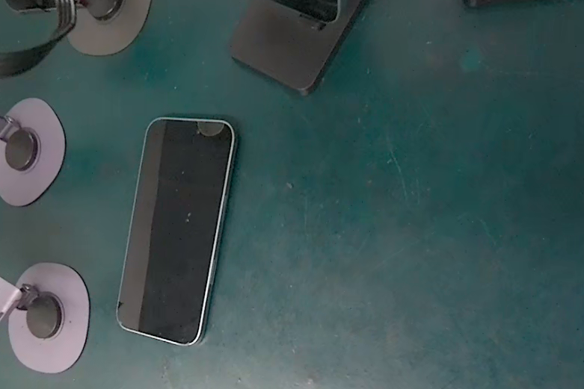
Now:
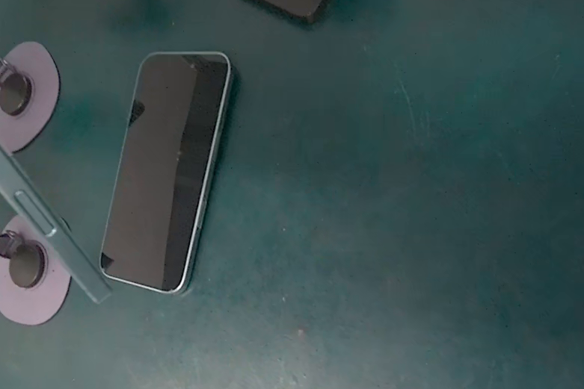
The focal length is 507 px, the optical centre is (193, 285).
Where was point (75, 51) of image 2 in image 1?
[80, 110]
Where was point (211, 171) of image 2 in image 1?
[220, 230]
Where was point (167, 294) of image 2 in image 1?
[184, 346]
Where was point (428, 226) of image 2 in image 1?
[421, 286]
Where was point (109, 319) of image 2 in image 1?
[128, 367]
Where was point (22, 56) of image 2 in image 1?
[26, 112]
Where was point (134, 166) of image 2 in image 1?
[145, 224]
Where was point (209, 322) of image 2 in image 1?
[225, 371]
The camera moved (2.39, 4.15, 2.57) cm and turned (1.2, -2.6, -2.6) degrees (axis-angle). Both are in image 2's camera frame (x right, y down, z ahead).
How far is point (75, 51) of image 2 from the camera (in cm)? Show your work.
Match in image 1: (80, 110)
Lens distortion: small, but non-square pixels can throw off triangulation
Depth by eye ≈ 39.2 cm
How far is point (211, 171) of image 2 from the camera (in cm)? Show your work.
Match in image 1: (220, 230)
Lens distortion: small, but non-square pixels can throw off triangulation
Depth by eye ≈ 32.1 cm
